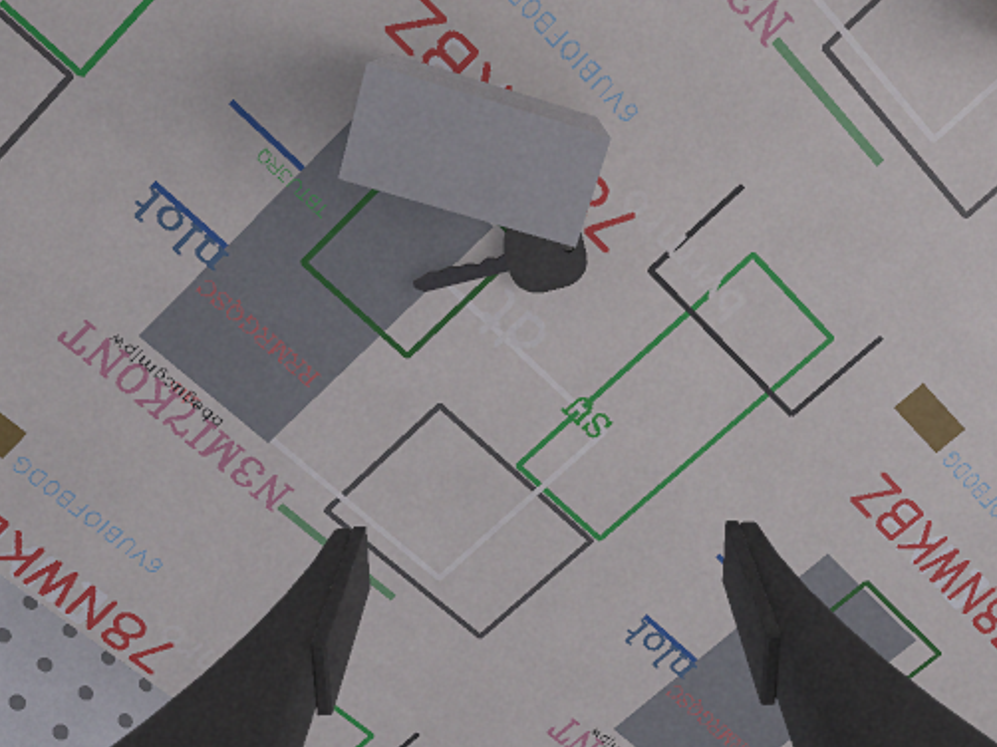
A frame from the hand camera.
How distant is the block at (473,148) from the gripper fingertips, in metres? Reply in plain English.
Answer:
The straight-line distance between the gripper tips and the block at (473,148) is 0.12 m.
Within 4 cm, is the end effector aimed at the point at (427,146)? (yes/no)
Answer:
No
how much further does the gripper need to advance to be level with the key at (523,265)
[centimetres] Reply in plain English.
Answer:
For the fingertips to be even with the key at (523,265), the arm must advance 14 cm.
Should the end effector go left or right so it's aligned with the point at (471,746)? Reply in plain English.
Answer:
The point at (471,746) lies to the gripper's left.
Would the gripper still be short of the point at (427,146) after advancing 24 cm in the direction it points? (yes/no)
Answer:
No
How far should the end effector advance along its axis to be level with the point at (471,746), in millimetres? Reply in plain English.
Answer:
Only counting the approach direction, the point at (471,746) is forward of the fingertip plane by 148 mm.
